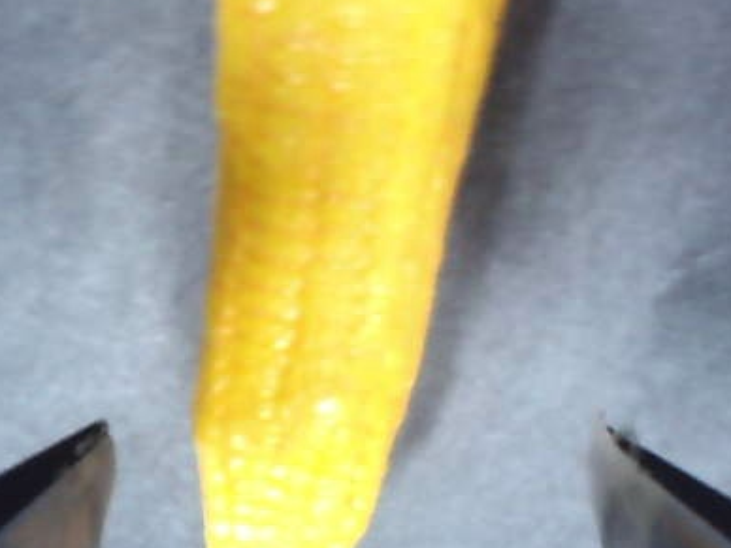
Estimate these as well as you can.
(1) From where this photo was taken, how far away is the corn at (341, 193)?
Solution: Roughly 120 millimeters
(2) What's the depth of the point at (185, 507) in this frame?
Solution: Roughly 173 millimeters
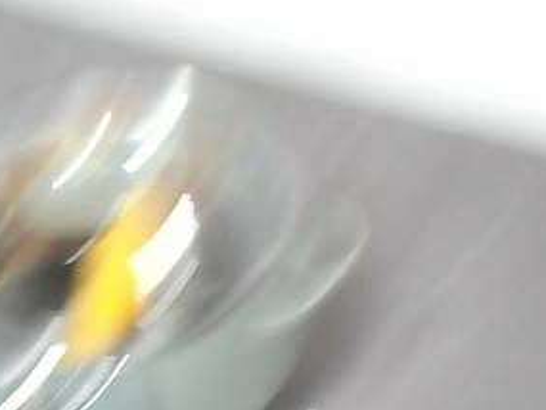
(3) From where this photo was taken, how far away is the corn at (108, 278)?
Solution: Roughly 567 millimeters
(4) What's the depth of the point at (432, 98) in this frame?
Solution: Roughly 887 millimeters
